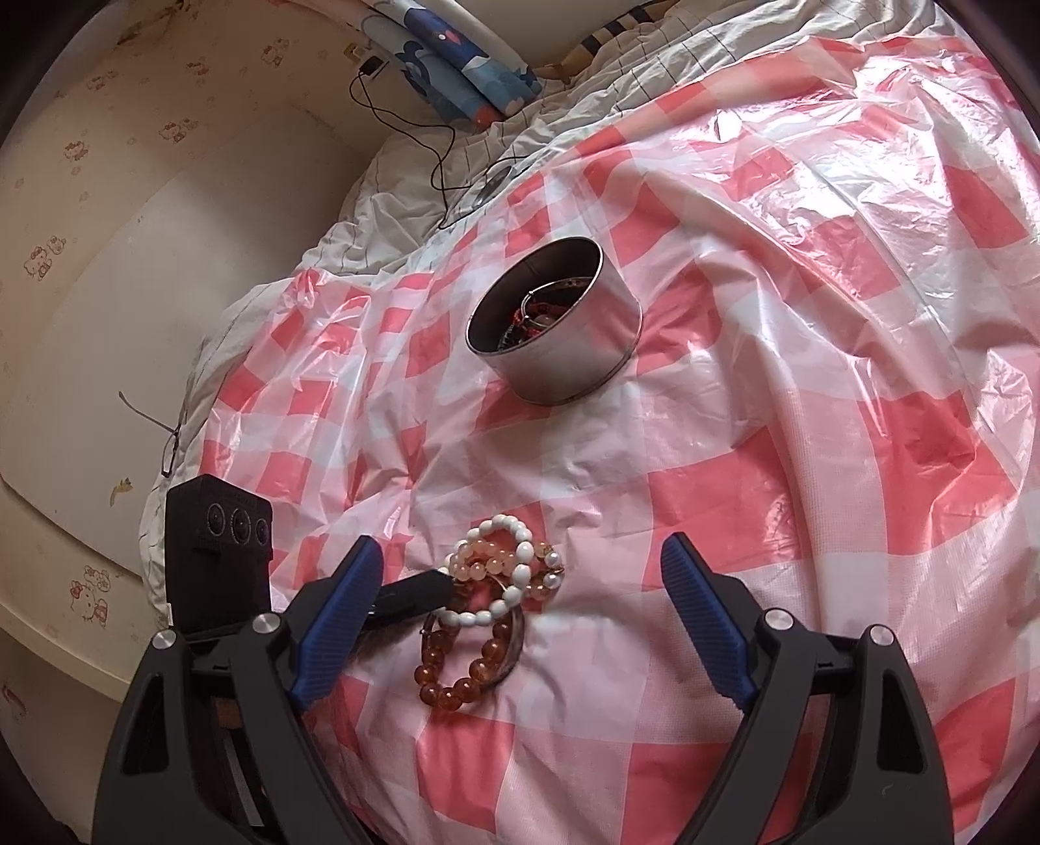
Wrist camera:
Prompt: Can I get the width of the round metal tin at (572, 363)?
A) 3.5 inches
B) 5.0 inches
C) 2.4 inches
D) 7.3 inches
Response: A) 3.5 inches

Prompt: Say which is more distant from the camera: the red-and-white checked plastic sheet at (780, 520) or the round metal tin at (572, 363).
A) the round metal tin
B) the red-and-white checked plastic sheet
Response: A) the round metal tin

